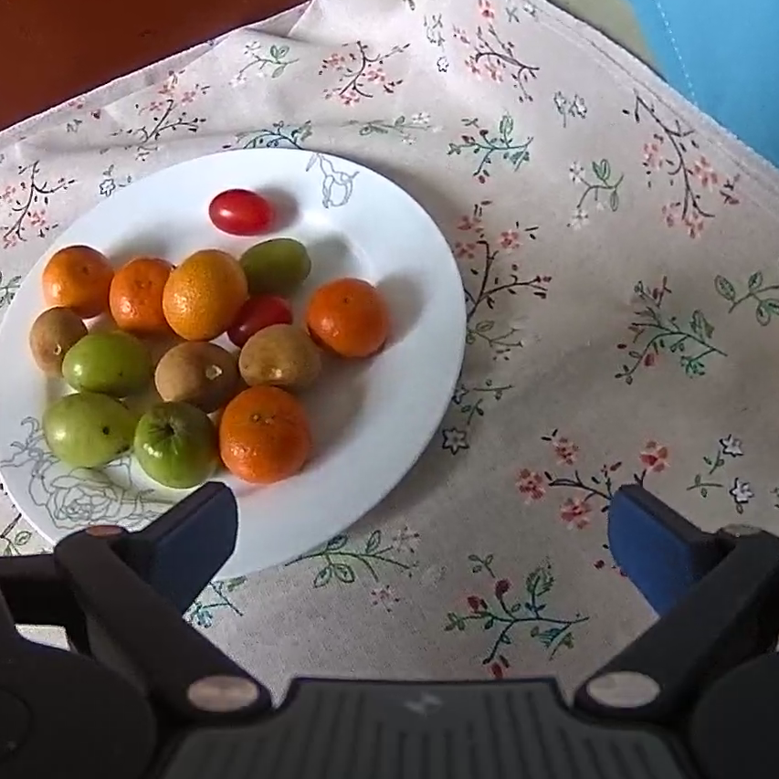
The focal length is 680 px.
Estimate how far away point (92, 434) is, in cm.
22.1
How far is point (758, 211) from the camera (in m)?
0.20
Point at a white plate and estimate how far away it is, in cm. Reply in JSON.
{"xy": [377, 410], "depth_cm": 24.0}
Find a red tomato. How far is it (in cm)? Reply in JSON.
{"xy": [240, 212], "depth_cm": 28.7}
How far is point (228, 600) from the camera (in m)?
0.21
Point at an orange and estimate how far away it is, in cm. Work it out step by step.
Location: (260, 426)
Edges: (257, 387), (270, 482)
Size in pixels = sqrt((270 - 257)^2 + (482 - 387)^2) = 96 px
Physical size: about 3.2 cm
Depth = focal length * physical size / size in pixels = 680 * 3.2 / 96 = 22.7 cm
